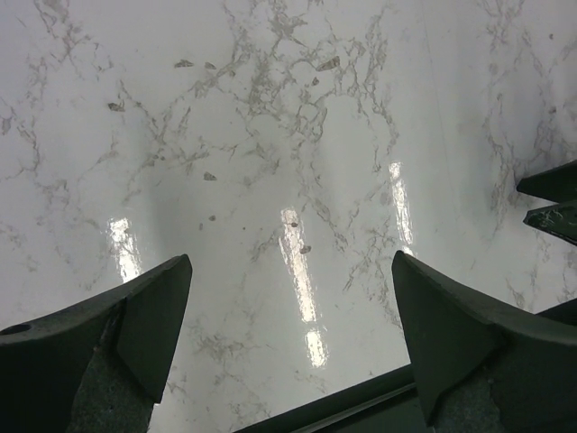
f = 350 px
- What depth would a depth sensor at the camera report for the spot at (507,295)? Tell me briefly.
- Close to 39.2 centimetres.
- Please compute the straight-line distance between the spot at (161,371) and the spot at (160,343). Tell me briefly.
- Best guess: 1.0 centimetres.
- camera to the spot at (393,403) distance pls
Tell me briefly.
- I'd estimate 35.0 centimetres.
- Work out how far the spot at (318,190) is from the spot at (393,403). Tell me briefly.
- About 22.6 centimetres.
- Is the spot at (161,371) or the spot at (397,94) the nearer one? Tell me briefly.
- The spot at (161,371) is closer to the camera.
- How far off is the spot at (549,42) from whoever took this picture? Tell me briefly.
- The camera is 40.1 centimetres from the spot at (549,42).
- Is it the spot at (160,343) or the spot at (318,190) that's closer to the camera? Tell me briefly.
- The spot at (160,343) is nearer the lens.
